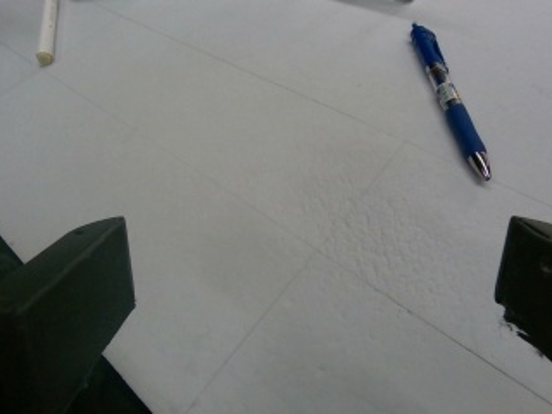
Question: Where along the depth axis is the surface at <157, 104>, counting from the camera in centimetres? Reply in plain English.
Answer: In this image, the depth of the surface at <157, 104> is roughly 28.3 cm.

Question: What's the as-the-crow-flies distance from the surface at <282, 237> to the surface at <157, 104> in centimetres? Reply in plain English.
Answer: The vector from the surface at <282, 237> to the surface at <157, 104> has a length of 15.2 cm.

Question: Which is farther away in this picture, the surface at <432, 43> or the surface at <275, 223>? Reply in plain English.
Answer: Of the surface at <432, 43> and the surface at <275, 223>, the camera is farther from the surface at <432, 43>.

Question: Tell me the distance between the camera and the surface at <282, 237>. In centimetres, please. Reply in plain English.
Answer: From the lens, the surface at <282, 237> is about 20.8 cm away.

